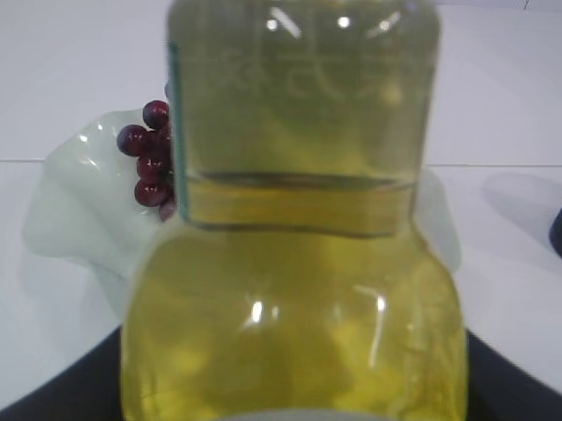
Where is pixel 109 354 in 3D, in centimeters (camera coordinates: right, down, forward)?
(-3.1, 2.6, 8.8)

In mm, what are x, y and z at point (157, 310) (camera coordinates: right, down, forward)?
(-27, 22, 105)

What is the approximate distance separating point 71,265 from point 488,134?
388 mm

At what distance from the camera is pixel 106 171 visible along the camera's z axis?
285 millimetres

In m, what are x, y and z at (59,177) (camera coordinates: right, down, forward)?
(-0.117, -0.018, 0.255)

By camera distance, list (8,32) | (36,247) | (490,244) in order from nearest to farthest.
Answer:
(36,247)
(490,244)
(8,32)

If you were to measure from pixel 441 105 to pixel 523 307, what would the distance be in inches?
11.35

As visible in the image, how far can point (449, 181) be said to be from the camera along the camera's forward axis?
388mm

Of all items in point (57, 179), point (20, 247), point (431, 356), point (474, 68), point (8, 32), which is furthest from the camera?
point (474, 68)

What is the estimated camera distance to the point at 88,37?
22.51 inches

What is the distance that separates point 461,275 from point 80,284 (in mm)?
222

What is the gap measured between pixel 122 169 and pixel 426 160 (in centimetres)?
25.4

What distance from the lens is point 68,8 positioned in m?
0.657

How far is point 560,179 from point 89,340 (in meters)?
0.383

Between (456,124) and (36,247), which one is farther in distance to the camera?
(456,124)

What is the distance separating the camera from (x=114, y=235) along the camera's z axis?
269 mm

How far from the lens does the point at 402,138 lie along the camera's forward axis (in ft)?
1.450

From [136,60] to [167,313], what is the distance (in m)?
0.484

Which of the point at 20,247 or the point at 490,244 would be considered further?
the point at 490,244

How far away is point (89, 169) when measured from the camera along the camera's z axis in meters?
0.278

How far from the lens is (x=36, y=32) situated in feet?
1.859

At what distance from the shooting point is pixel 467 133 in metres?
0.465

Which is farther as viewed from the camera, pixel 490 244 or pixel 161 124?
pixel 490 244
